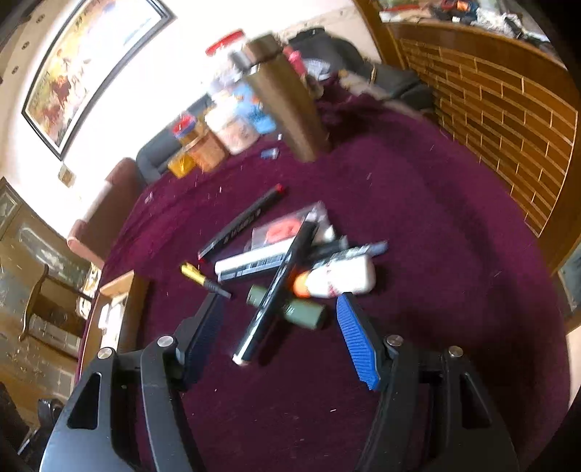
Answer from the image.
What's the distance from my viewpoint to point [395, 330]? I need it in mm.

138 mm

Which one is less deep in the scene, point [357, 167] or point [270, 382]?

point [270, 382]

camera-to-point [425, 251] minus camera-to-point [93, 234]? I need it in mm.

-984 mm

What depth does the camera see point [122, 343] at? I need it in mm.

248 mm

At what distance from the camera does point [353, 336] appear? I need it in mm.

87 mm

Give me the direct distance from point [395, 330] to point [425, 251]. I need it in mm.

69 mm

